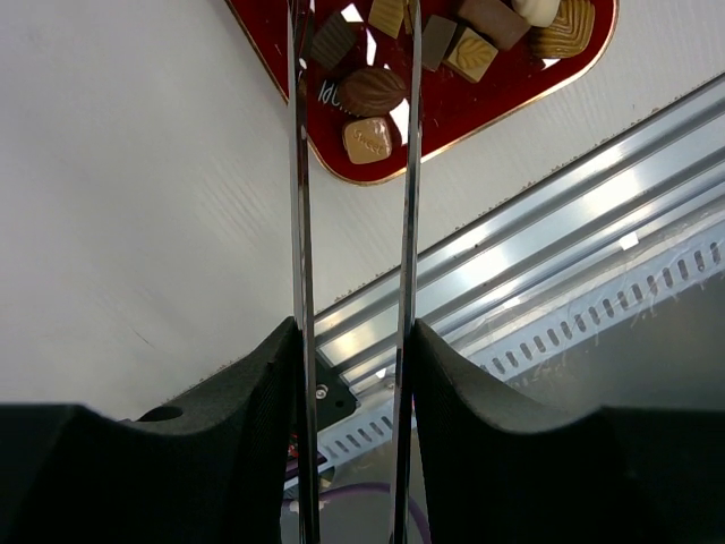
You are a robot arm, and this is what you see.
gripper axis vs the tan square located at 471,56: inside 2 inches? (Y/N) N
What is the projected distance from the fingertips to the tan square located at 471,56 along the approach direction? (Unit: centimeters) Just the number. 14.6
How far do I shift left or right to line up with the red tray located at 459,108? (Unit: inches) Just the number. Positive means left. -2.3
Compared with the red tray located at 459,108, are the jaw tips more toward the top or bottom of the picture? bottom
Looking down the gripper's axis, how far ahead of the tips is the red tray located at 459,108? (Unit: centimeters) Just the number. 14.8
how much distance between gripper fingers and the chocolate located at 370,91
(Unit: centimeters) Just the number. 13.6
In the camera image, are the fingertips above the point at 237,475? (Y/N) Y
